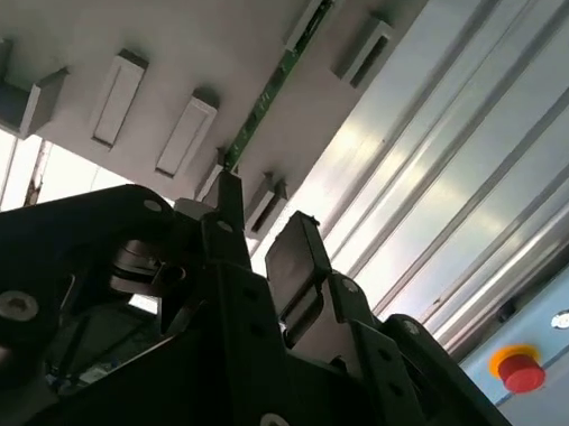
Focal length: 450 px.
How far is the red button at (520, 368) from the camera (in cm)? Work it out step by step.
Real span ≈ 2.9 cm
Opposite edges: (516, 354), (528, 391)
Apparent span = √((528 − 516)² + (391 − 354)²) = 39 px
Distance from the camera = focal length × real span ÷ apparent span = 450 × 2.9 ÷ 39 = 33.5 cm
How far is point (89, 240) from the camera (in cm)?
9.2
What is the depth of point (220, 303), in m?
0.086
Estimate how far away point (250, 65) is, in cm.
25.7
